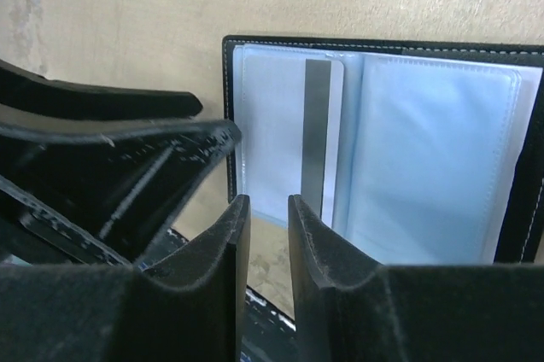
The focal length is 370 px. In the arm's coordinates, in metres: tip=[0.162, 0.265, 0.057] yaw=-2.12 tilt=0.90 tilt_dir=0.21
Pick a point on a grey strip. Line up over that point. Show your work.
Grey strip: at (317, 88)
Spot straight below the gripper: (325, 176)
Gap right in the picture ≈ -0.004 m
Gap up in the picture ≈ 0.042 m
Picture right, in the arm's axes = (cos(yaw), sin(yaw)) = (cos(-2.12), sin(-2.12)) = (-0.522, -0.853)
Picture up, in the arm's axes = (-sin(yaw), cos(yaw)) = (0.853, -0.522)
Move = gap right × picture right + gap up × picture up = -0.004 × (-0.522, -0.853) + 0.042 × (0.853, -0.522) = (0.038, -0.019) m
New position = tip + move = (0.162, 0.265) + (0.038, -0.019) = (0.200, 0.246) m
Length of the move = √(0.038² + (-0.019)²) = 0.042 m
Already lined up (within 0.02 m)? 0.042 ≥ 0.02, so no
